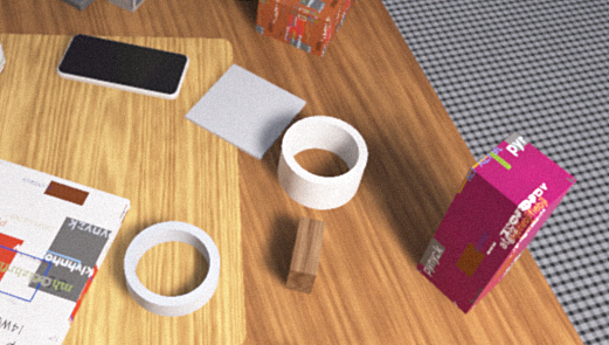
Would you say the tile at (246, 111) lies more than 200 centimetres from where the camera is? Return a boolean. False
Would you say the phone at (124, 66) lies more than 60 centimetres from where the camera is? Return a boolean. True
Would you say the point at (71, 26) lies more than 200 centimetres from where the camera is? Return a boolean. False
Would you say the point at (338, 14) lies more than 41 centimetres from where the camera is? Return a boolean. True
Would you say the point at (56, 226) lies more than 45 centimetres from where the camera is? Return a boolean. True
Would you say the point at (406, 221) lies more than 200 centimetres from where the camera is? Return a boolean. False
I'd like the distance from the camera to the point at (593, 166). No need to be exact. 215 centimetres.
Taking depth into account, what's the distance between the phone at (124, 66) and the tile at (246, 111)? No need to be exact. 16 centimetres.
